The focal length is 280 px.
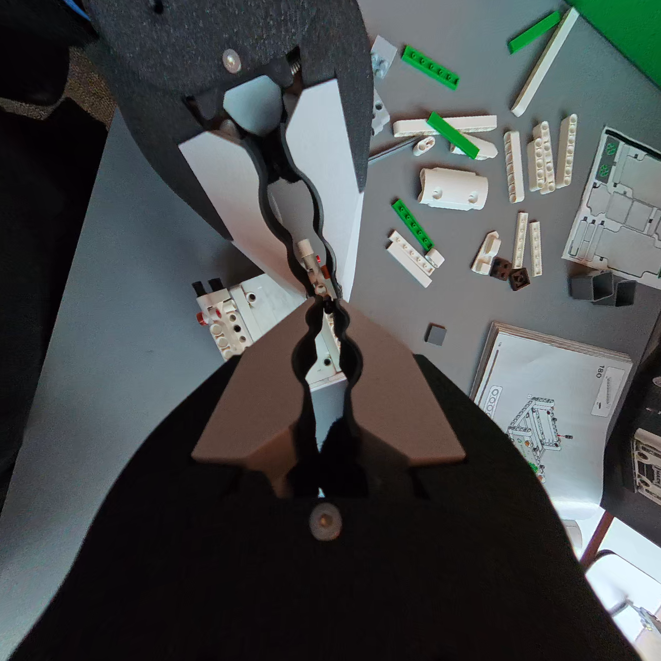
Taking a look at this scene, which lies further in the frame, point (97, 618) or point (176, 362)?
point (176, 362)

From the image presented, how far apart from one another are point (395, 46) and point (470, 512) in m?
0.287

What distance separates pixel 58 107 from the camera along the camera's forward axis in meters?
0.295

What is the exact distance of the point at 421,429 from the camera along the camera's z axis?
7.0 cm

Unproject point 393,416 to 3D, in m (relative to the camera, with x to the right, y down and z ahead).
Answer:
(0.017, 0.023, 0.074)

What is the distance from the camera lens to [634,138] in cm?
25.5

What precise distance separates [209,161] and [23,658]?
0.135 meters

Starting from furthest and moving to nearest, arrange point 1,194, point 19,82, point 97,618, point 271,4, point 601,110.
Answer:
point 601,110
point 19,82
point 1,194
point 271,4
point 97,618

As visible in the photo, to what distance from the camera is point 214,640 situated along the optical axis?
0.124ft

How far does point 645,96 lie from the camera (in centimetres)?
25.0

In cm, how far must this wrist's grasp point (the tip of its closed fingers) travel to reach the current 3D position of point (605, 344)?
32.0

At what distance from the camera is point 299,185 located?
0.206m

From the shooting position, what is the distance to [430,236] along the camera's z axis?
9.18 inches

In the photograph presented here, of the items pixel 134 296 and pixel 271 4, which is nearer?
pixel 271 4

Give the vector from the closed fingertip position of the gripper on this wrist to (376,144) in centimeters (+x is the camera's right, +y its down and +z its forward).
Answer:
(3.6, -12.7, 6.0)

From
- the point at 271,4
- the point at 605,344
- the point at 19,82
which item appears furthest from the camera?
the point at 605,344

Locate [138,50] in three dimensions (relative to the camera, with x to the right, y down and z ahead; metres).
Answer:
(-0.062, -0.090, 0.089)

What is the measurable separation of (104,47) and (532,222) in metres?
0.302

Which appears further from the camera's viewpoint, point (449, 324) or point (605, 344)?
point (605, 344)

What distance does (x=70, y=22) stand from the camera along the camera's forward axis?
0.170 metres

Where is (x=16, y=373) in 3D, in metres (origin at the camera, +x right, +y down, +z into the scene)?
(-0.195, 0.027, 0.173)

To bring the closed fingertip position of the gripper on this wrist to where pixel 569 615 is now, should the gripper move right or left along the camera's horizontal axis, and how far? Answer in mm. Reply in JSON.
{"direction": "right", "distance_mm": 35}

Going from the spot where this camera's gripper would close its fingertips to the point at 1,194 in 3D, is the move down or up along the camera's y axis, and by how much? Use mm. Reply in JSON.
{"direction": "up", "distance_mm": 59}

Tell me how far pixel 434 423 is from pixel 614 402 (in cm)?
36.3

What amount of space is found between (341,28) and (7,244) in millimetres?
199

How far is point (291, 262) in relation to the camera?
0.471 ft

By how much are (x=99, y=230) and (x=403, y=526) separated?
239mm
